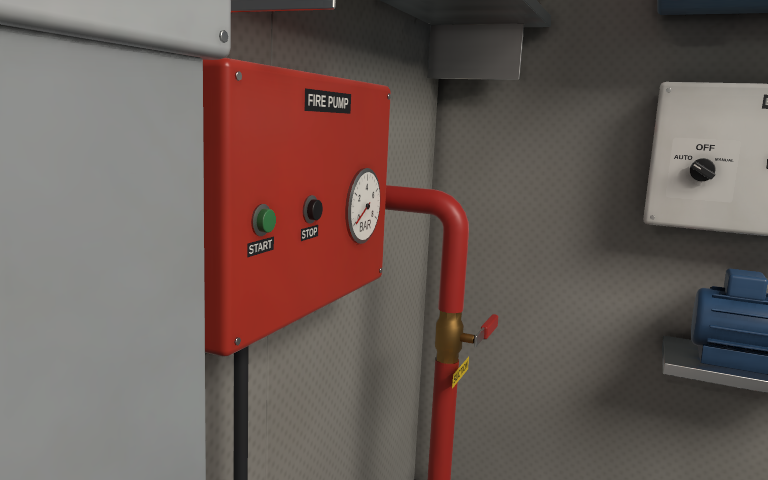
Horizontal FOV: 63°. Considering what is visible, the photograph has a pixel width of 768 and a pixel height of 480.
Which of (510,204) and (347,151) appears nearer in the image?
(347,151)

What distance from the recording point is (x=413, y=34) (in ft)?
3.725

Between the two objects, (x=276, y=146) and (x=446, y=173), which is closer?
(x=276, y=146)

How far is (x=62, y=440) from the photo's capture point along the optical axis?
0.341 meters

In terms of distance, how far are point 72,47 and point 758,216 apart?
3.389 feet

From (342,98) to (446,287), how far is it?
0.351 m

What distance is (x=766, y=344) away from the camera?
3.296 feet

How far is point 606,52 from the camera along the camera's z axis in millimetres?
1157

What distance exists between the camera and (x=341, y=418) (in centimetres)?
104.1

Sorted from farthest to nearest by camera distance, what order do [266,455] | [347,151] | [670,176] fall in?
[670,176] → [266,455] → [347,151]

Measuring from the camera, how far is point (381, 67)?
1.025 meters

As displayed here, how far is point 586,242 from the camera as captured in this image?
1.223 meters

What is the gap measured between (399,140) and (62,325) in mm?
855

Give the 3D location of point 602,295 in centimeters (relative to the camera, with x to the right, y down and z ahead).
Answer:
(42.6, 10.8, 122.6)

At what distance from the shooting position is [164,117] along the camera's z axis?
1.255ft

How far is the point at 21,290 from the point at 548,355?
1126 millimetres

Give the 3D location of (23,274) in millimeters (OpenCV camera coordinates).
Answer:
(-176, 17, 308)

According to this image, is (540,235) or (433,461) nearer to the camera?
(433,461)

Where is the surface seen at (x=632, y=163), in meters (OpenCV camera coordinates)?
(0.462, -0.142, 1.168)

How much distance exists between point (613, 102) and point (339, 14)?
0.570m

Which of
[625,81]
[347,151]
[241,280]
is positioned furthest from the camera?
[625,81]

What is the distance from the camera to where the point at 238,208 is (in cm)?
54.6

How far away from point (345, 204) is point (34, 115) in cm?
45.1
